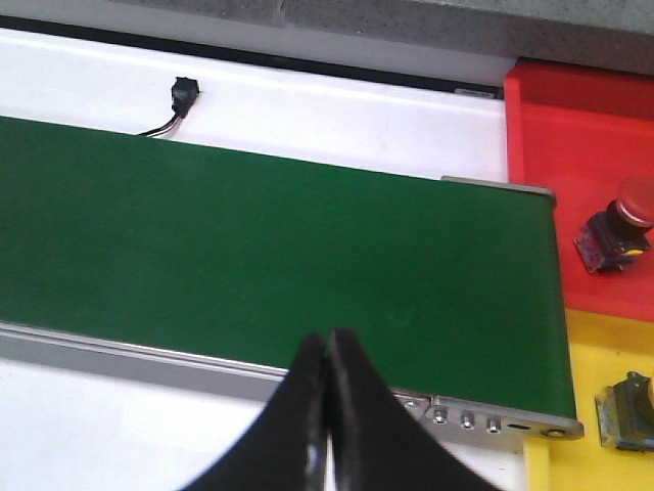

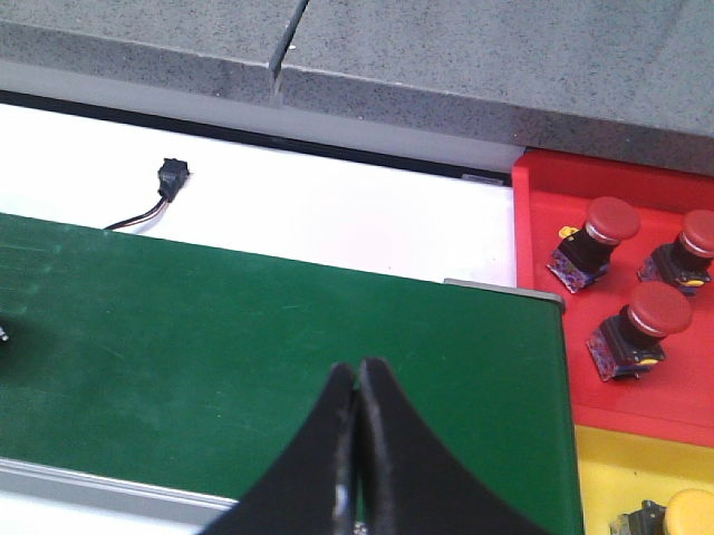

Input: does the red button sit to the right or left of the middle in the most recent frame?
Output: Right
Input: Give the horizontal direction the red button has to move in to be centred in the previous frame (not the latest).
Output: Left
